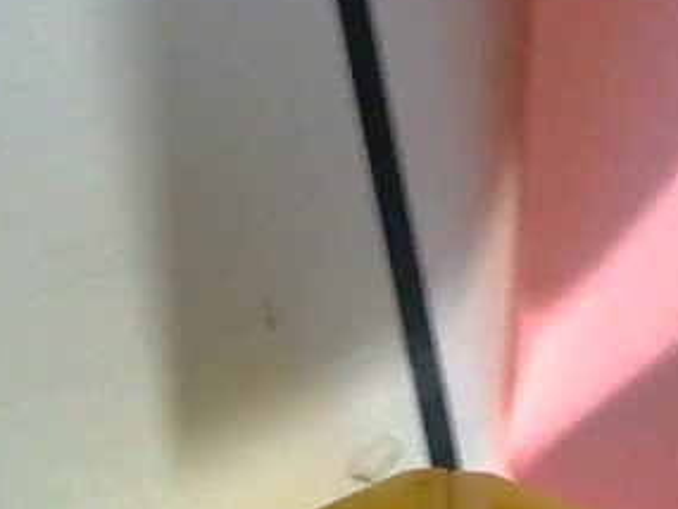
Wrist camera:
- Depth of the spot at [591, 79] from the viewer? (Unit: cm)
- 10.7 cm.
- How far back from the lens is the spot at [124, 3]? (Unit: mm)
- 80 mm.
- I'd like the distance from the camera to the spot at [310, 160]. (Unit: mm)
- 92 mm.
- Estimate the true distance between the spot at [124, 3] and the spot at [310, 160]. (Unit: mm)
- 23 mm.
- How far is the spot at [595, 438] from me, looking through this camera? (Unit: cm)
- 11.9 cm.
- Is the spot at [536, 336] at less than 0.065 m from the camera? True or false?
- False.
